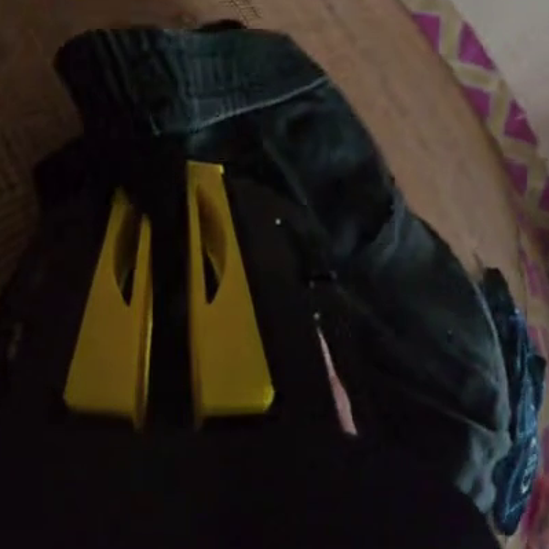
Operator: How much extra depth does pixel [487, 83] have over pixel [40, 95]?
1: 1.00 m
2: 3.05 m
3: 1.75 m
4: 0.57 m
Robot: 3: 1.75 m
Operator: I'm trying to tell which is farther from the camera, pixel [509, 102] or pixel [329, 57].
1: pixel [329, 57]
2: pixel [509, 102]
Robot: 2: pixel [509, 102]
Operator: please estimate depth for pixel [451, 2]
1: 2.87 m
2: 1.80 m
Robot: 2: 1.80 m
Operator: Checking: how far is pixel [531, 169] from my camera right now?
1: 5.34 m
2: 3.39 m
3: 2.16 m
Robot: 3: 2.16 m
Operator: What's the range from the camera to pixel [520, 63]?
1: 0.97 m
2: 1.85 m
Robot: 2: 1.85 m
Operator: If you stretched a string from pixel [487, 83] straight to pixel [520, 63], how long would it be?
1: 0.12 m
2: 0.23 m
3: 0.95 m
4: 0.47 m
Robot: 2: 0.23 m
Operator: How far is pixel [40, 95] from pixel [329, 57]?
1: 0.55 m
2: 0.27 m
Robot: 1: 0.55 m
